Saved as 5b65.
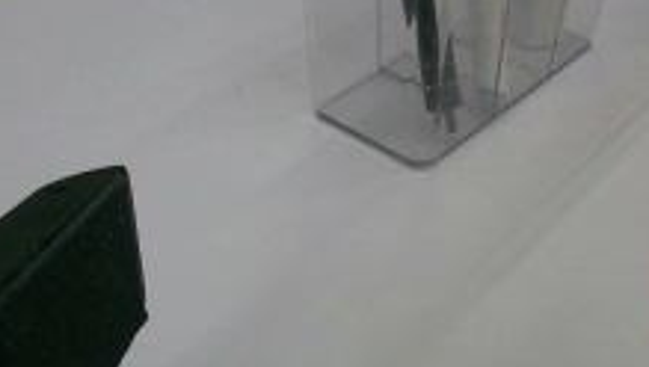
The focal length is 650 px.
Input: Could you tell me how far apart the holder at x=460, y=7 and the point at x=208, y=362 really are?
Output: about 13.0 cm
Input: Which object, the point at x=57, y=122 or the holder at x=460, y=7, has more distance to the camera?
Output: the point at x=57, y=122
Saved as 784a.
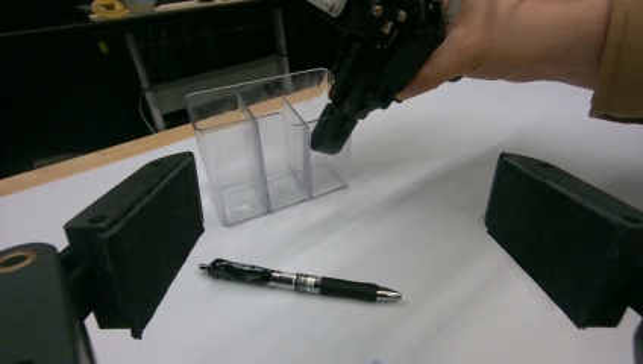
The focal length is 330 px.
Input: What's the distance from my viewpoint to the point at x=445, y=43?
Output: about 24.0 cm
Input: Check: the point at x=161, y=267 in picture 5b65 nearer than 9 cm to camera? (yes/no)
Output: no
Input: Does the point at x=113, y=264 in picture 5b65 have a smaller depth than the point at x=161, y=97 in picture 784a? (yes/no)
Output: yes
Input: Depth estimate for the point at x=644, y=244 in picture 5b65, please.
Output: about 19.9 cm
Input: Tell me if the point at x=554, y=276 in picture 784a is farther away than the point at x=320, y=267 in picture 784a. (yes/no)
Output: no
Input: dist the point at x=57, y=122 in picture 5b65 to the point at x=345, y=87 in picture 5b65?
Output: about 12.2 cm
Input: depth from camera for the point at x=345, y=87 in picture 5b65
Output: about 24.0 cm
